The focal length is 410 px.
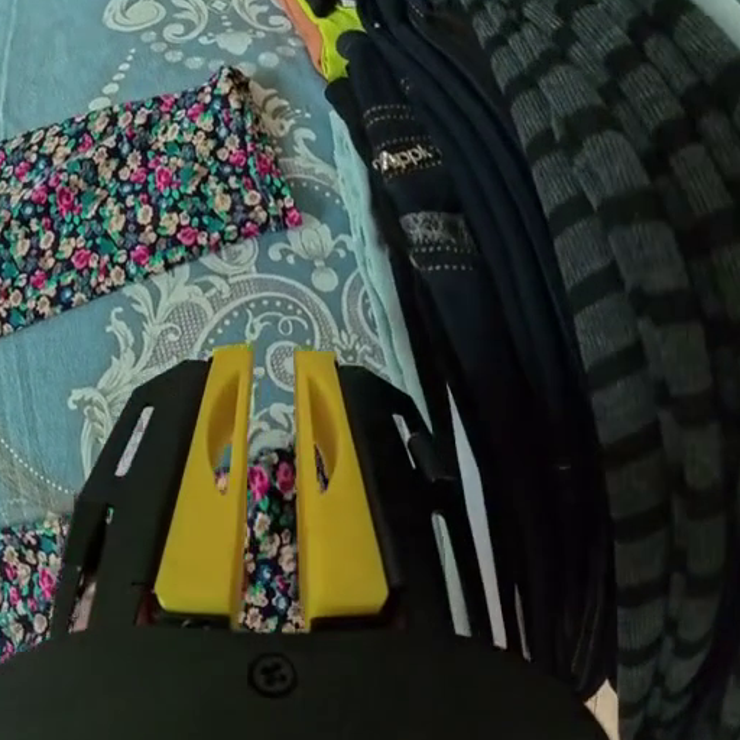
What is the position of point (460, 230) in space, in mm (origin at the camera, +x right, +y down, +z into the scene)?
(50, -73, 210)

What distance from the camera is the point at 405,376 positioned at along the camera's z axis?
0.316 m

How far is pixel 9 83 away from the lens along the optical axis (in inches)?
10.30

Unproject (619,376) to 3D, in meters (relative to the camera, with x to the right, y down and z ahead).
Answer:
(0.100, 0.003, 0.150)

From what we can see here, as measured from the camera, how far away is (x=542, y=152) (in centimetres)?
15.8

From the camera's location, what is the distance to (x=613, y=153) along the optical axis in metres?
0.127

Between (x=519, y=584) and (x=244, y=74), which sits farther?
(x=244, y=74)

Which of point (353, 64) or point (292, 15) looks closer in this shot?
point (353, 64)

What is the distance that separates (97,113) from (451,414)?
0.412 meters

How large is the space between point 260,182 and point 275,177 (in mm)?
15

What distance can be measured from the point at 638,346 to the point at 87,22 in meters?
0.617

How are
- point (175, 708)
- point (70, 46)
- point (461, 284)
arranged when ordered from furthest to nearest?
1. point (70, 46)
2. point (461, 284)
3. point (175, 708)

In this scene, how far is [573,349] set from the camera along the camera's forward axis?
187 millimetres

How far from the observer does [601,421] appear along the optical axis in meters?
0.158

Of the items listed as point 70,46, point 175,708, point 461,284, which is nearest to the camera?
point 175,708

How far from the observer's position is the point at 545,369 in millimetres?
193

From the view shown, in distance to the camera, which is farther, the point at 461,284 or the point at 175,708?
the point at 461,284

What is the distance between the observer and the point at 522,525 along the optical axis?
0.207m

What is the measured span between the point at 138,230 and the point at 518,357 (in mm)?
288

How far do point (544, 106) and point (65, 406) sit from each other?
0.353 meters

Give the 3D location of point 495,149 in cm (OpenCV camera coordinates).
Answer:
(7.1, -11.4, 19.6)

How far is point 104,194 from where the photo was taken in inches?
10.77

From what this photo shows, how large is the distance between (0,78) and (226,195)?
1.151ft
